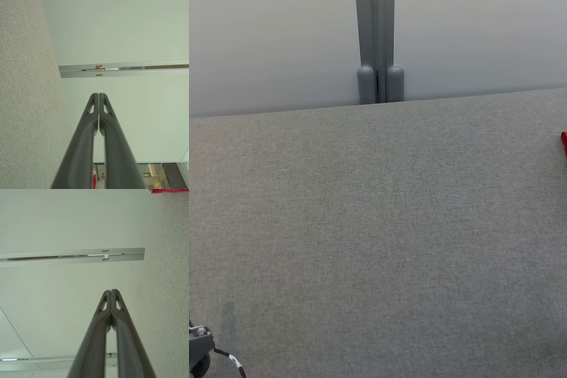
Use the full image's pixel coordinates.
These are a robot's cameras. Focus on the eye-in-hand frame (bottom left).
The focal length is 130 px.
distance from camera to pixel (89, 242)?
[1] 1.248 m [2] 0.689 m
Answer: [2] 0.689 m
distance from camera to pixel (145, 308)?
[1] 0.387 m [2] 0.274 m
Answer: [1] 0.387 m
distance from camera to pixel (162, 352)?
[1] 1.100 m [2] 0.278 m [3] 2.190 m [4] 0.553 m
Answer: [2] 0.278 m
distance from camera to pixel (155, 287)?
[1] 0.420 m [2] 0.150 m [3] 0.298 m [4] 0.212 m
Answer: [3] 0.298 m
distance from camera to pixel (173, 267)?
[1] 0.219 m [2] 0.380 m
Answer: [1] 0.219 m
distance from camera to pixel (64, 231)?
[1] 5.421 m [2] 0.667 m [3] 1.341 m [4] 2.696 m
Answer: [2] 0.667 m
